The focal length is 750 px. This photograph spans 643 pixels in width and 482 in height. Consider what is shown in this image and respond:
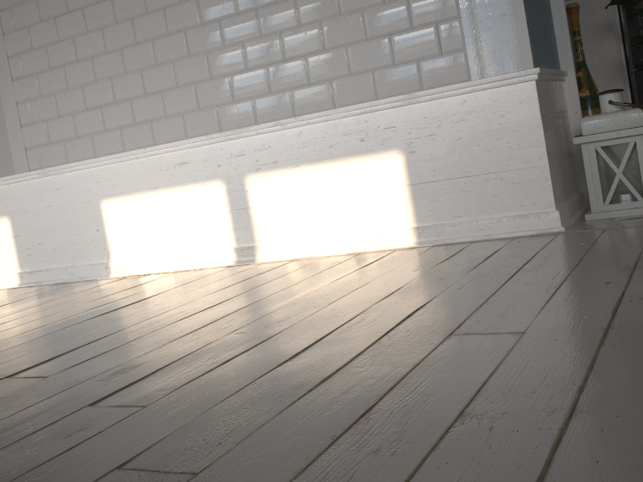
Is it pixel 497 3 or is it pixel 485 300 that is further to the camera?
pixel 497 3

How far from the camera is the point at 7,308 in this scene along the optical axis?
3274 millimetres

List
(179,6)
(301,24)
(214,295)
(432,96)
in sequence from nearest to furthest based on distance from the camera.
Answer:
1. (214,295)
2. (432,96)
3. (301,24)
4. (179,6)

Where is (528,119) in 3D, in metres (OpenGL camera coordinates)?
(0.75, 0.44, -2.70)

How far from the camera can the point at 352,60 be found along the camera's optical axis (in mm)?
2948

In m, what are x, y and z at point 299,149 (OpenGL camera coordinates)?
(-0.10, 0.39, -3.16)

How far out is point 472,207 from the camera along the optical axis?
286 cm

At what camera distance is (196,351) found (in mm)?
1831

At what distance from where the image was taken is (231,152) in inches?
131

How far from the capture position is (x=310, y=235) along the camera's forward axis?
3213 mm

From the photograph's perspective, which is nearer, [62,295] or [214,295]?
[214,295]

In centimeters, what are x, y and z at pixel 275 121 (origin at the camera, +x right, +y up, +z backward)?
(-20, 51, -316)

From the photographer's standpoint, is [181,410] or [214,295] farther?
[214,295]

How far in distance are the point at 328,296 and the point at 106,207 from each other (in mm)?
1869

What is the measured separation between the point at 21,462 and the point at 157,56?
8.05 feet

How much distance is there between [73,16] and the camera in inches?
141

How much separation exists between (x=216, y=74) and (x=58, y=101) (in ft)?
3.19

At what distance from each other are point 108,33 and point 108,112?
37cm

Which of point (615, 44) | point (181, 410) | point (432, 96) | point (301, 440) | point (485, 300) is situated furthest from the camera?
point (615, 44)

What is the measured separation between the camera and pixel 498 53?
2.68m

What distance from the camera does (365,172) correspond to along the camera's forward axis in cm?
304

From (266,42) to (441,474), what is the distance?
2.47 meters

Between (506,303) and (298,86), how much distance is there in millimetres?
1626
